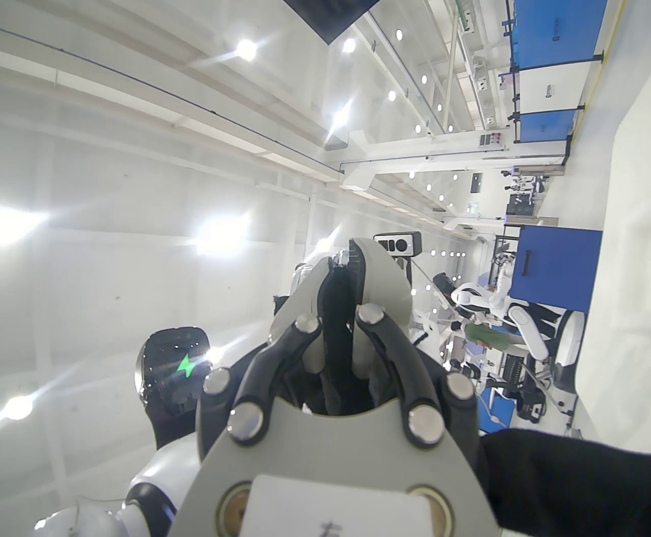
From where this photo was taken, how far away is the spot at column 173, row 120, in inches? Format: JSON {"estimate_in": 97.4}
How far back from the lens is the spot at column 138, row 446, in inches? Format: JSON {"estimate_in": 108.5}
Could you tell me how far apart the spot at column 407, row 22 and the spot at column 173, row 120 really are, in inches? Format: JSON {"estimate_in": 177.6}
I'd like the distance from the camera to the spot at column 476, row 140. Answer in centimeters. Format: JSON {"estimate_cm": 411.6}
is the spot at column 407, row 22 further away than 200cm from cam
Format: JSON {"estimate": true}
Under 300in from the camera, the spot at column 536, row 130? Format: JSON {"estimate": true}
